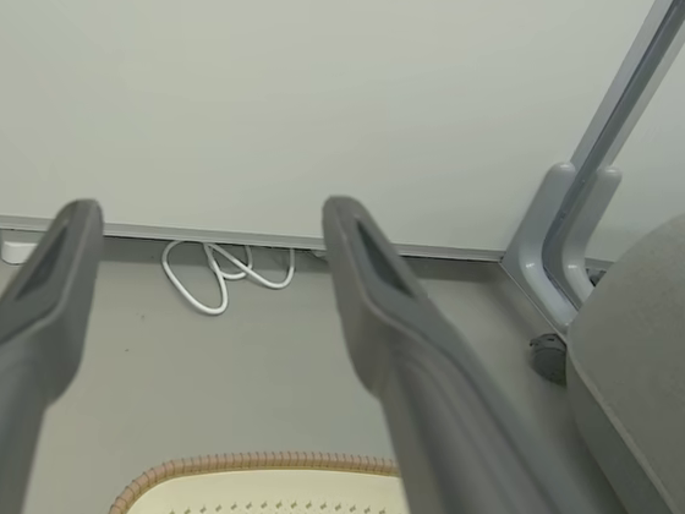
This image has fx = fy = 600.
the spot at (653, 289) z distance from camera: 66 cm
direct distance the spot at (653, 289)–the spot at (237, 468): 45 cm
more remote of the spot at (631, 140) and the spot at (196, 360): the spot at (631, 140)
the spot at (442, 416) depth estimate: 7 cm
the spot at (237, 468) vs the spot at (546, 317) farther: the spot at (546, 317)
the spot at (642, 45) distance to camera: 81 cm
